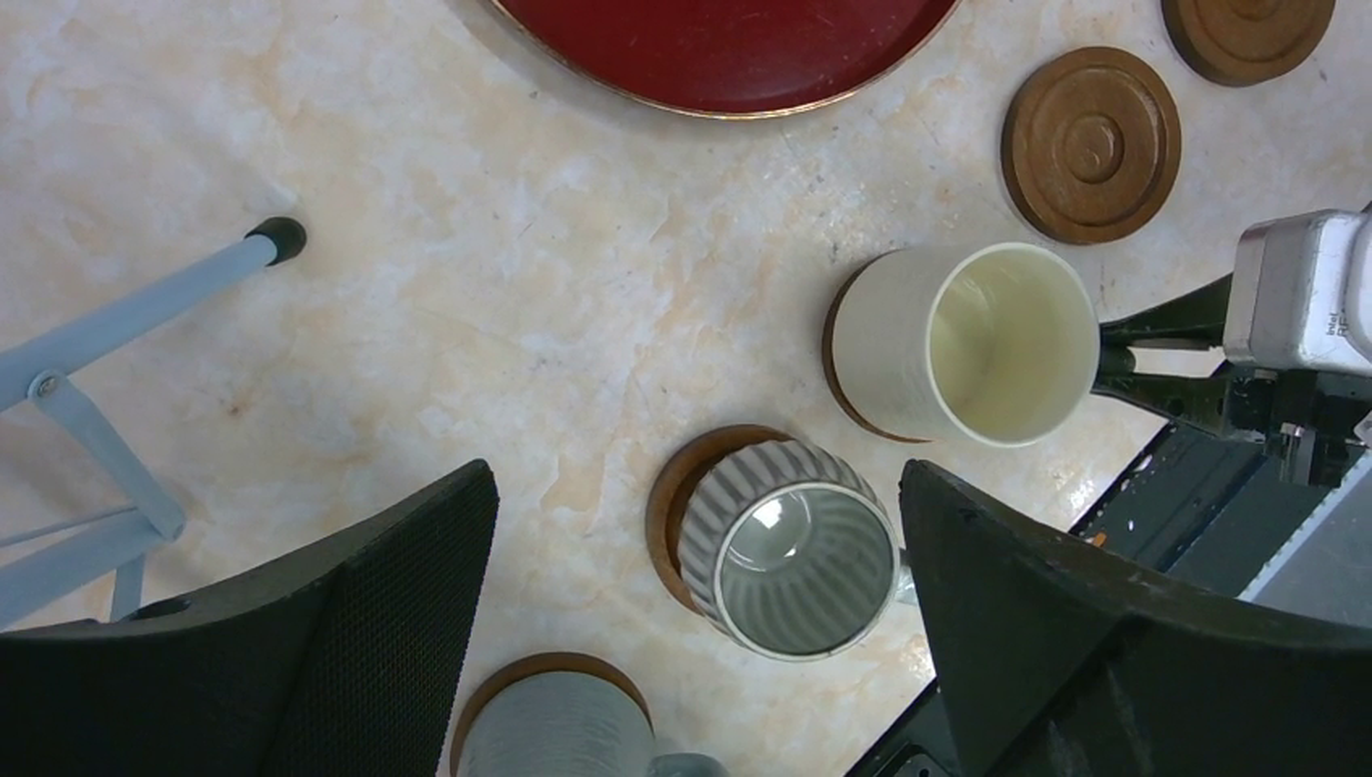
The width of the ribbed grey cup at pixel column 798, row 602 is 10.2 centimeters.
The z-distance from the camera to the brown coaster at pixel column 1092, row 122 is 39.9 centimeters.
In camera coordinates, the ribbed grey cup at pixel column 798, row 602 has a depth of 35.8 centimeters.
